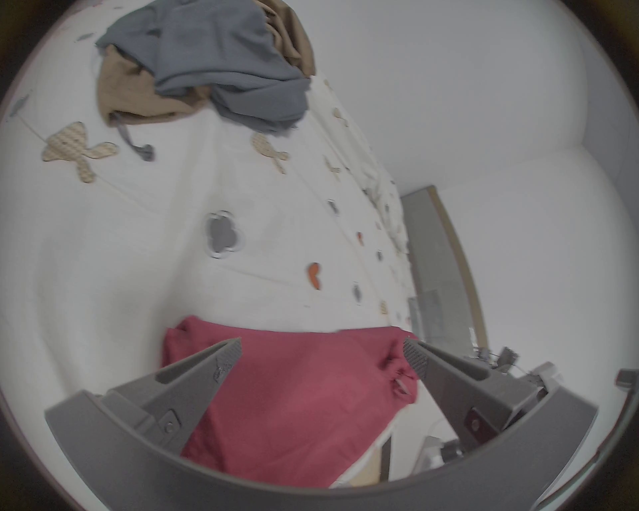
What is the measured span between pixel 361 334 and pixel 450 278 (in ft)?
3.540

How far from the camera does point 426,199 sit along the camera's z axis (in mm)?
1295

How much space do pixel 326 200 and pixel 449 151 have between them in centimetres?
134.5

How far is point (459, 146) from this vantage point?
3.100 ft

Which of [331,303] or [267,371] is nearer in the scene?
[267,371]

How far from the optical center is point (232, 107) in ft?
0.568

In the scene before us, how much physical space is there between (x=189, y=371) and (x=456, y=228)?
1672mm

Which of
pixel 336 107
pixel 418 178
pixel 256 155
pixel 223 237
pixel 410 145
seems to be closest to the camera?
pixel 223 237

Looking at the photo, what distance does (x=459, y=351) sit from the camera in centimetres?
78.7

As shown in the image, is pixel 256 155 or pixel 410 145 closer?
pixel 256 155

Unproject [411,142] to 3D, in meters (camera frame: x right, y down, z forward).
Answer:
(0.633, -0.781, 0.971)

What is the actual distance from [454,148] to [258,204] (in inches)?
60.53

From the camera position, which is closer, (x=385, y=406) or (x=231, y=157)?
(x=231, y=157)

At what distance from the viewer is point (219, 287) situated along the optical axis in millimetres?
140

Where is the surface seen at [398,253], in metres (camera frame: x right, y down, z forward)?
(0.427, -0.012, 0.888)

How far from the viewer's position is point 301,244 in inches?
9.93

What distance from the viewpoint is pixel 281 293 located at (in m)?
0.195

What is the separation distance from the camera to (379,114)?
2.697 feet

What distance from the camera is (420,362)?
0.072 meters

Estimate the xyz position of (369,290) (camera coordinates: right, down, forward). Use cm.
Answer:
(12.1, 8.6, 40.5)

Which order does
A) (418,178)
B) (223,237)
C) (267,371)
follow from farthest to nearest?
(418,178)
(223,237)
(267,371)

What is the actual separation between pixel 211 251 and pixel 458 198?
1826mm

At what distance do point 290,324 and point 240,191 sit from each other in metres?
0.167
